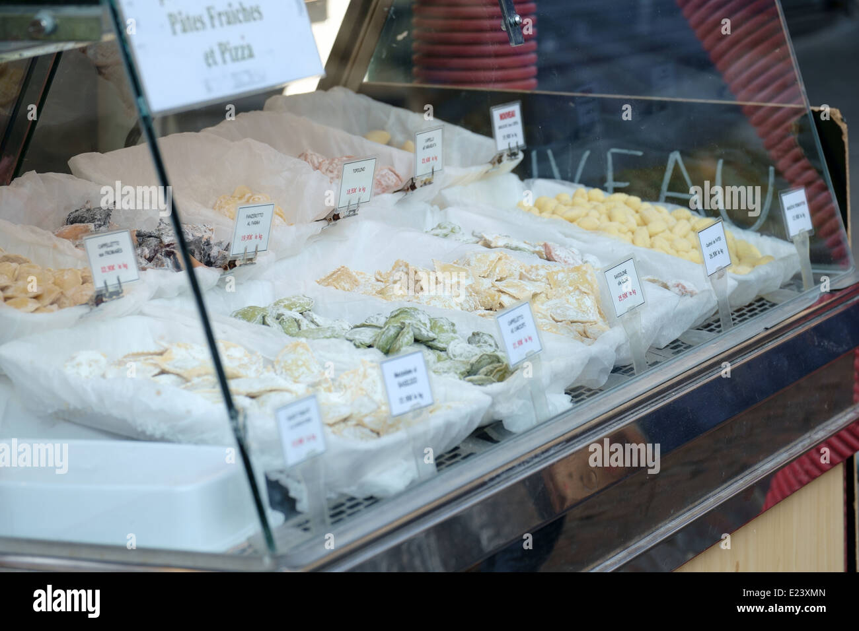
checking depth order, the white price card at (300,430) or the metal grate shelf at (498,431) nearer the camera? Return JSON. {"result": "white price card"}
Tell me how far into the scene the ravioli piece at (300,365) sits, measured from the camera. Measure in m. Return JSON. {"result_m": 1.43}
Tell me the distance from the viewpoint to pixel (547,295). Measure in m. Return JSON. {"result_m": 1.71}
The white price card at (300,430) to the ravioli piece at (300,365), how far (m)? Return JSON. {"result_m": 0.20}
Give me the depth of pixel (556,476). Measure in m. Return JSON. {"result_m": 1.43}
Find the distance between pixel (821,509) and the camera. Measure in m. Return JSON. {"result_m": 1.91}
what depth is pixel (283,63) at
Measure in m. Return JSON. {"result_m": 1.33}
